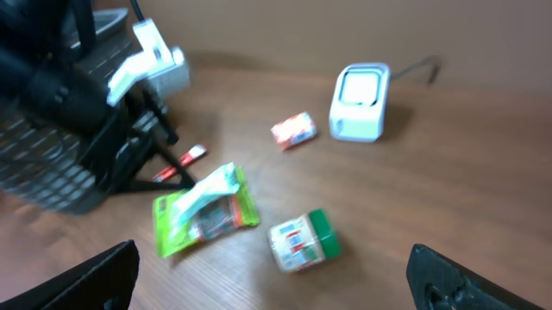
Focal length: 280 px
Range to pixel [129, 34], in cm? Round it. about 62 cm
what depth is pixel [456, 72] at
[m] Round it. about 0.53 m
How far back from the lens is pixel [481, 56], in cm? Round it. about 48 cm
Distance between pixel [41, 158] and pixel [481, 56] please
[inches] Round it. about 32 in
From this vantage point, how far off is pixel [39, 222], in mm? about 631 mm
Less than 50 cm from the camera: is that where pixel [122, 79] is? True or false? true
